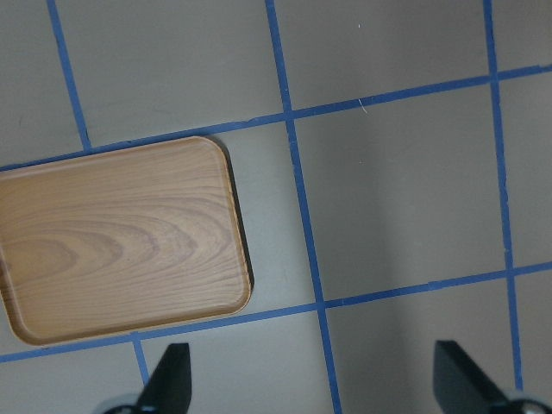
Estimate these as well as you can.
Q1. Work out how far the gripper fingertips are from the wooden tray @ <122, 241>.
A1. 39.2 centimetres

